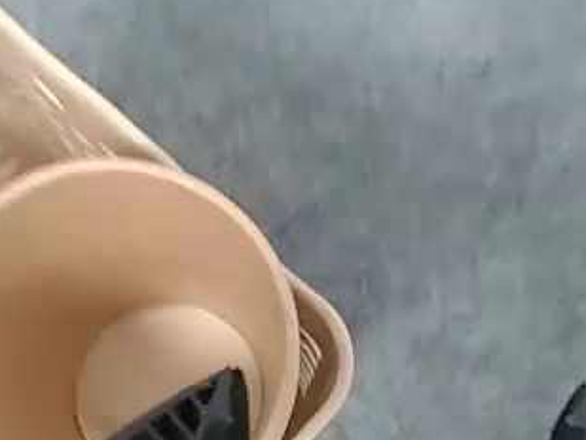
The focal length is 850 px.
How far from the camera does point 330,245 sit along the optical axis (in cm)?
34.2

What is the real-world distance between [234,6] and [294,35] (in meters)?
0.029

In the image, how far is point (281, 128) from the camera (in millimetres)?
357

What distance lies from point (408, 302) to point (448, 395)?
0.129ft

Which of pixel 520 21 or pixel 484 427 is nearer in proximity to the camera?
pixel 484 427

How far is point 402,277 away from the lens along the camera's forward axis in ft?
1.111

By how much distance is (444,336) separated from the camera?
1.089 feet

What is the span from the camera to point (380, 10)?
0.373 m

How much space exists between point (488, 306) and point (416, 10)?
13.2 centimetres

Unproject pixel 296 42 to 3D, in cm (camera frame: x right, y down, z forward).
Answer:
(0.2, -7.5, 36.9)

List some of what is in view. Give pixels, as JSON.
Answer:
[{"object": "top cup", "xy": [101, 349]}]

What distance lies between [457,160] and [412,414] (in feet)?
0.348

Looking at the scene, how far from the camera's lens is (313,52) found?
368mm

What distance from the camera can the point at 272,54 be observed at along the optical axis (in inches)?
14.45

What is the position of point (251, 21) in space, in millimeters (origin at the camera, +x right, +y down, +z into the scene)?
(-18, -84, 371)

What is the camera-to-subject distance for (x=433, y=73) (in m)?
0.365
